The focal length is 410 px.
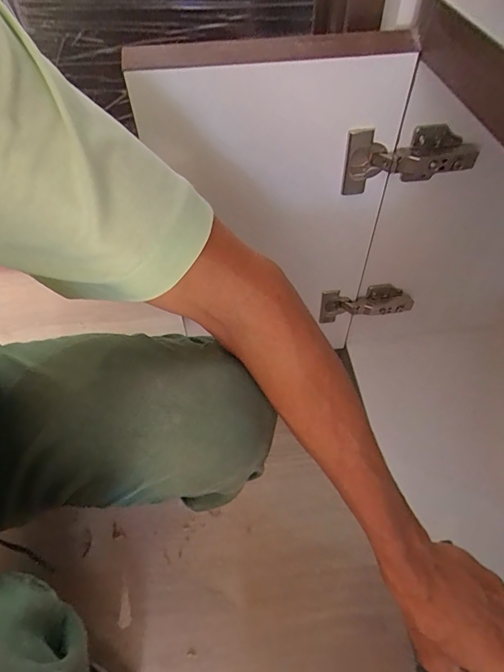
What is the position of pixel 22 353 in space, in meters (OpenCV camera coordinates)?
(-0.180, 0.014, 0.321)

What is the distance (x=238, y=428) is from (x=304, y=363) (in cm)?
6.0

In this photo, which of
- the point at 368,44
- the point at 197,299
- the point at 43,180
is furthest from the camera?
the point at 368,44

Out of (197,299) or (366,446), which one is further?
(366,446)

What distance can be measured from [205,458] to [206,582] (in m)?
0.344

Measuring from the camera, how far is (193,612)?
0.489 metres

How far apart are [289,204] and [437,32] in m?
0.236

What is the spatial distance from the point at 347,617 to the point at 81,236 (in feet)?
1.697

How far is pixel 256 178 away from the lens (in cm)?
52.6

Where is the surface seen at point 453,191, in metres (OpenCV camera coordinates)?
(0.213, -0.152, 0.429)

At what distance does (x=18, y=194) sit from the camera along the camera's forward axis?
19.4 centimetres

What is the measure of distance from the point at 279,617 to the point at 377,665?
117 mm

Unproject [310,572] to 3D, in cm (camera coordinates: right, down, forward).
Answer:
(7.3, 29.8, 51.3)

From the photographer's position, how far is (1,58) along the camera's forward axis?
0.172 meters

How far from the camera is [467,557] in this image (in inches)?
13.64

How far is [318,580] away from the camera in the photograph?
1.667 ft

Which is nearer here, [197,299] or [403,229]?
[197,299]

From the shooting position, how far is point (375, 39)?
33.6 centimetres

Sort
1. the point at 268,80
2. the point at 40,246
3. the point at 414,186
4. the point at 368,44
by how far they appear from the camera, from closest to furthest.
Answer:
the point at 40,246 → the point at 368,44 → the point at 268,80 → the point at 414,186

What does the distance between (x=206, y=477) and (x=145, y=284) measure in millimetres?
126

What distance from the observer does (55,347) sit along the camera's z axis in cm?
32.7

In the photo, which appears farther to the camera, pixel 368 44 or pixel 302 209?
pixel 302 209

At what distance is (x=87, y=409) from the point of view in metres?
0.271
